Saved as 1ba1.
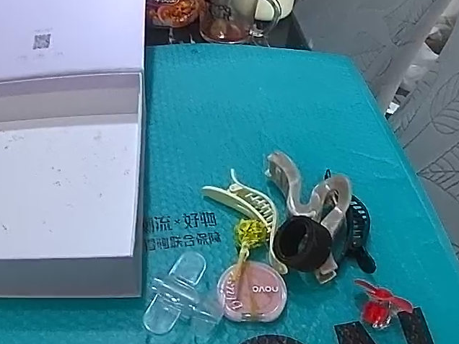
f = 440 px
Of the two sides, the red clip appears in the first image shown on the right.
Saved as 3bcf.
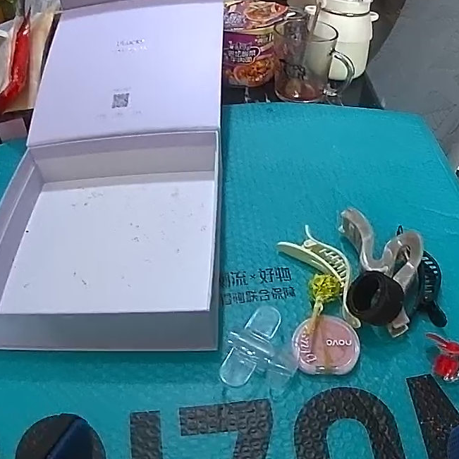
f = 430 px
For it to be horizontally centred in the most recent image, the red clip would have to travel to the left.
